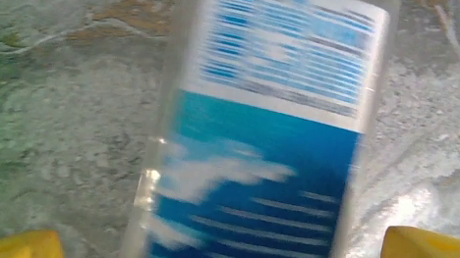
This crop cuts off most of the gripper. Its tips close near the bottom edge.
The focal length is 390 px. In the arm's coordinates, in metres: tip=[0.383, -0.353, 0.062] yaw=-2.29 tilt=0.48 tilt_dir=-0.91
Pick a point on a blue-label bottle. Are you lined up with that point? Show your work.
Blue-label bottle: pixel (269, 144)
Where the gripper would land: (220, 250)
Gap right in the image ≈ 0.008 m
Gap up in the image ≈ 0.027 m
Image right, in the arm's axes = (cos(yaw), sin(yaw)) = (cos(-2.29), sin(-2.29)) = (-0.659, -0.752)
Image up, in the arm's axes = (-sin(yaw), cos(yaw)) = (0.752, -0.659)
Move = gap right × image right + gap up × image up = 0.008 × (-0.659, -0.752) + 0.027 × (0.752, -0.659) = (0.015, -0.024) m
Target = tip + move = (0.383, -0.353) + (0.015, -0.024) = (0.398, -0.377) m
Distance to move = √(0.015² + (-0.024)²) = 0.028 m
Lined up (within 0.02 m)? 0.028 ≥ 0.02, so no
